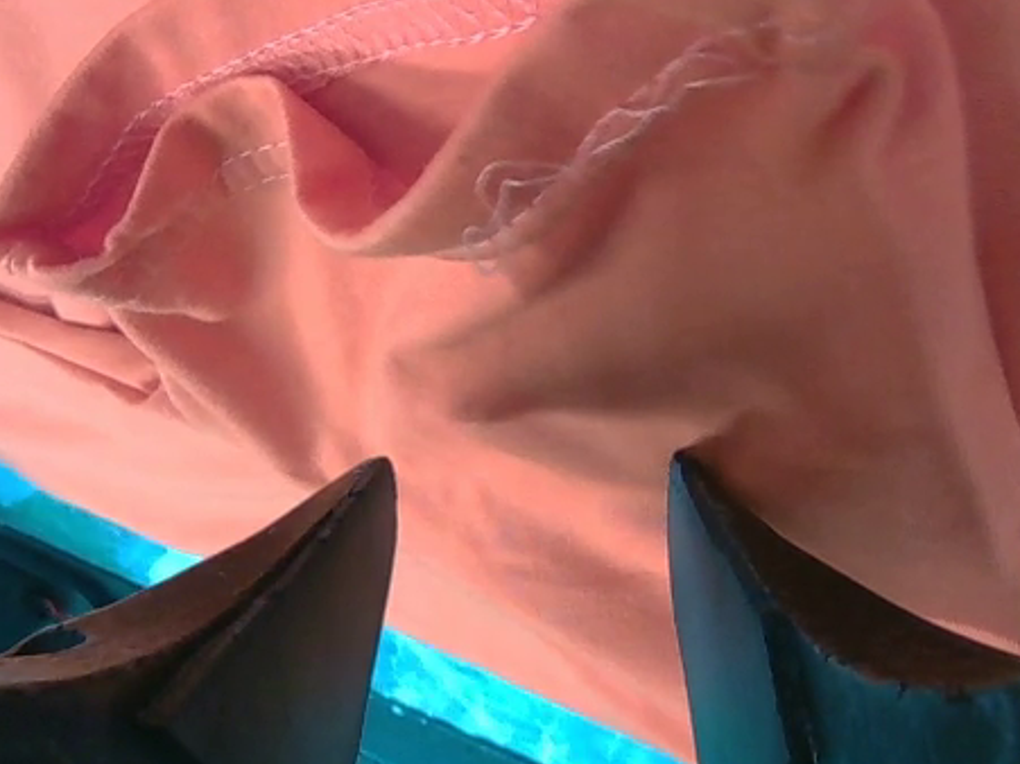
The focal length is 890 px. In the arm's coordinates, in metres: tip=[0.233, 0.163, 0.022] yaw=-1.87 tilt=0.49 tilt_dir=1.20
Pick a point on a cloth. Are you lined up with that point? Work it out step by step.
Cloth: at (525, 163)
Going straight down, the gripper lands at: (541, 461)
Error right in the picture ≈ -0.002 m
Error up in the picture ≈ 0.058 m
Picture right, in the arm's axes = (cos(yaw), sin(yaw)) = (cos(-1.87), sin(-1.87)) = (-0.295, -0.956)
Picture up, in the arm's axes = (-sin(yaw), cos(yaw)) = (0.956, -0.295)
Move = error right × picture right + error up × picture up = -0.002 × (-0.295, -0.956) + 0.058 × (0.956, -0.295) = (0.056, -0.015) m
New position = tip + move = (0.233, 0.163) + (0.056, -0.015) = (0.289, 0.148) m
Length of the move = √(0.056² + (-0.015)²) = 0.058 m
Lined up (within 0.02 m)? 0.058 ≥ 0.02, so no
